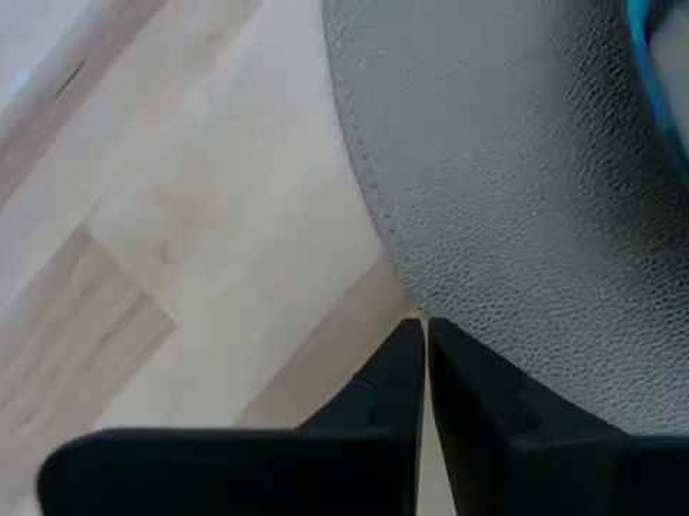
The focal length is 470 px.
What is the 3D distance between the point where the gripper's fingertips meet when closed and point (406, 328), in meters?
0.01

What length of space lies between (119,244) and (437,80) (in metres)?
0.10

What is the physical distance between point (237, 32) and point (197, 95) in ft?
0.07

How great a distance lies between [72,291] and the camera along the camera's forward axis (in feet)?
0.47

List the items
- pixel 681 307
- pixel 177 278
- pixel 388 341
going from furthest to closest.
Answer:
pixel 177 278 → pixel 681 307 → pixel 388 341

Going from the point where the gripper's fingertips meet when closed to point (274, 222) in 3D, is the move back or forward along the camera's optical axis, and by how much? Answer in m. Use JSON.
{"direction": "forward", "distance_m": 0.022}

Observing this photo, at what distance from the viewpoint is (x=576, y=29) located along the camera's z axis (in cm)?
11.5

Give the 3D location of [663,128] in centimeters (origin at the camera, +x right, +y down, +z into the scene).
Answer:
(7.9, -3.2, 11.1)

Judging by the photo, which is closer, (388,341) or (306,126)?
(388,341)

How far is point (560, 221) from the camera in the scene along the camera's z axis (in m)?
0.12

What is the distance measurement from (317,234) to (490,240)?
46 millimetres

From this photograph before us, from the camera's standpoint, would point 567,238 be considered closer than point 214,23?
Yes

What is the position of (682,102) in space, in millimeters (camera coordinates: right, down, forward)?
(82, -38, 108)

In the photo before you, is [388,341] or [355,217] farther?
[355,217]

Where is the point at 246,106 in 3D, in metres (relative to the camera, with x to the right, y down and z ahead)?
(-0.028, -0.043, 0.134)

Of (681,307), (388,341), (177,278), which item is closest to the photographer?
(388,341)

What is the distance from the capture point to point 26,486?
143 mm

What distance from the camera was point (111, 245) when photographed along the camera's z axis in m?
0.14

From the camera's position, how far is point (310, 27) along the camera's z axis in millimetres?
131

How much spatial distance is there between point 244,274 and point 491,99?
82 millimetres

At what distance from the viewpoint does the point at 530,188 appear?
11.8 centimetres

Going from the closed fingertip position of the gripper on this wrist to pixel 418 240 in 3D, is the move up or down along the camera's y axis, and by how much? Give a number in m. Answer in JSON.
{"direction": "up", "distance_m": 0.026}

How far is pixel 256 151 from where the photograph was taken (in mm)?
133

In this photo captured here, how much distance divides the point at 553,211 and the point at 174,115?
0.11m

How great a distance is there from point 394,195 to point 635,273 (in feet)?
0.21

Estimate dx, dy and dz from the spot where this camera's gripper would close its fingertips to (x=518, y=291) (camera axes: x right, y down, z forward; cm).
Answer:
(2.9, -1.2, 1.0)

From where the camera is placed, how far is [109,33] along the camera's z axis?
0.14 m
